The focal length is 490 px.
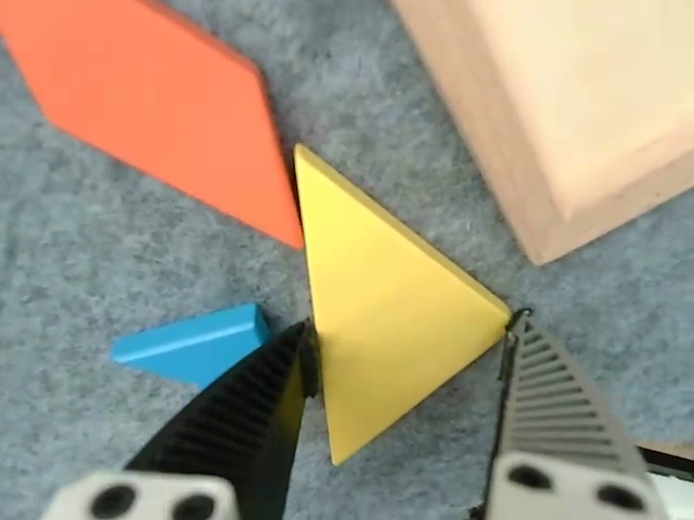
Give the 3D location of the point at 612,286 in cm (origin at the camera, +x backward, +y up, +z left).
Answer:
(-12.6, -0.7, -6.8)

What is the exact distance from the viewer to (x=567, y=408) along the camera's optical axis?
0.09 metres

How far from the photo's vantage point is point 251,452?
0.279ft

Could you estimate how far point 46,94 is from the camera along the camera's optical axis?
0.251 ft

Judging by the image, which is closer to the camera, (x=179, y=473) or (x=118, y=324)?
(x=179, y=473)

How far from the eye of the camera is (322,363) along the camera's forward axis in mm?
119

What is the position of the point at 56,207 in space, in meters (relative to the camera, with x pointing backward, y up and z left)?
(-0.097, 0.010, 0.057)

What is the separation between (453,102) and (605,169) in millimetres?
38

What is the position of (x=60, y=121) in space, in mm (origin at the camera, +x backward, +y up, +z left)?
(-79, 22, 46)

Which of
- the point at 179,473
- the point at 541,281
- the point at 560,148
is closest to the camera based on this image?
the point at 179,473

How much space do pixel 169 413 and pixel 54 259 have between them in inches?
2.10

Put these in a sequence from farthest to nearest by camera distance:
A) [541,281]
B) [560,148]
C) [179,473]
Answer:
[541,281]
[560,148]
[179,473]

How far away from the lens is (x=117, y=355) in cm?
11.1

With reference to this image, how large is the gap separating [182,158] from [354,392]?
7.3cm

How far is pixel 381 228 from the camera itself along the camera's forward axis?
99 millimetres

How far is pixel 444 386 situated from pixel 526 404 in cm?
5.0

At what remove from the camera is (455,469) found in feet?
0.54

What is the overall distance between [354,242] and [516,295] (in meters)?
0.05

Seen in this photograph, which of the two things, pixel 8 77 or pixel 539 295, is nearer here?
pixel 8 77

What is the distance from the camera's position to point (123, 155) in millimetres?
83

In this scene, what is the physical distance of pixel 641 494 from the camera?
0.07 metres

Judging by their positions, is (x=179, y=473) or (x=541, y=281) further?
(x=541, y=281)

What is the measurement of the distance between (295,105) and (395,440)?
107mm
